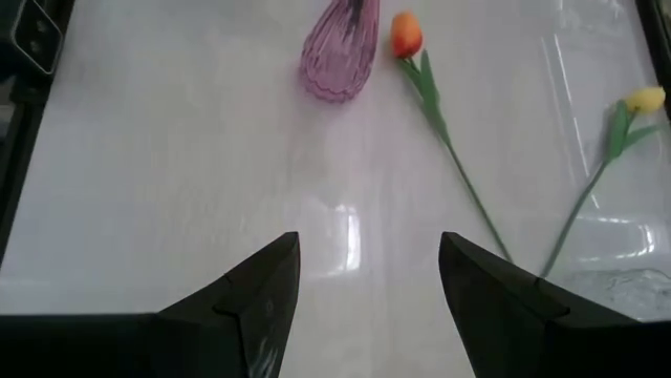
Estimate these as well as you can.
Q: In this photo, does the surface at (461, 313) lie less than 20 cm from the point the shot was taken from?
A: yes
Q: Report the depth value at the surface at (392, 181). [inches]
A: The surface at (392, 181) sits about 13.3 in away.
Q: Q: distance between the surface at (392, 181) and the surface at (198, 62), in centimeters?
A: approx 21.9 cm
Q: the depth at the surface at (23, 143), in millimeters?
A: Estimated at 260 mm.
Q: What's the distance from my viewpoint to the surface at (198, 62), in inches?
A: Maybe 12.6 in.
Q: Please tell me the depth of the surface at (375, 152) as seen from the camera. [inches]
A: Somewhere near 13.4 in.
